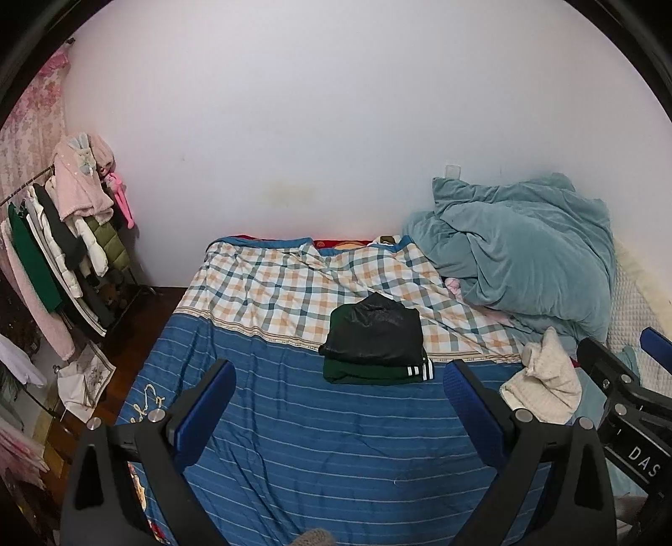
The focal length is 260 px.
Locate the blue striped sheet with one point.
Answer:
(336, 441)

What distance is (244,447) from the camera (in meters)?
0.536

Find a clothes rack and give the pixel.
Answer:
[63, 235]

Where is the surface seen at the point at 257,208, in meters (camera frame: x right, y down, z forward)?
(-0.393, -0.387, 1.192)

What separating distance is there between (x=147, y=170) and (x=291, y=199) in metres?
0.894

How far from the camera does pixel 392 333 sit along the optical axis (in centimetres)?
70.0

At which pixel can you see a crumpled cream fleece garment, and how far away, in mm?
(546, 382), 552 mm

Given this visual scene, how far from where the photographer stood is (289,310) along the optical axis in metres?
0.916

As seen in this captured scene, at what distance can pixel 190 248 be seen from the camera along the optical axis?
137.7 cm

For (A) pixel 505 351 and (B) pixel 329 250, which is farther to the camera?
(B) pixel 329 250

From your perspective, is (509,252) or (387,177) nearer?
(509,252)

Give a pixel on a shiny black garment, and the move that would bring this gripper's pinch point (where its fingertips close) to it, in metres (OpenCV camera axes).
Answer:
(376, 332), offset (0.109, 0.091, 0.577)

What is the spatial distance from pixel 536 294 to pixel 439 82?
88.1cm

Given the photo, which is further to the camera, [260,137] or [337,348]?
[260,137]

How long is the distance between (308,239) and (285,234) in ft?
0.521

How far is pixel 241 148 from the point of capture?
998mm

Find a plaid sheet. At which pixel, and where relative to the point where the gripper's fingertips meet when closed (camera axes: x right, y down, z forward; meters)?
(294,290), offset (-0.166, -0.023, 0.866)

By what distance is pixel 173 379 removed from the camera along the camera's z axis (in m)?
0.662

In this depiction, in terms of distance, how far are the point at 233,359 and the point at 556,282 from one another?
3.398 feet

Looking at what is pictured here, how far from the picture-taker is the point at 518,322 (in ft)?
2.419

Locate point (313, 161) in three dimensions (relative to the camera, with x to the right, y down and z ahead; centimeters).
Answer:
(-10.6, -54.9, 103.0)

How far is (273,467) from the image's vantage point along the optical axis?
1.648ft
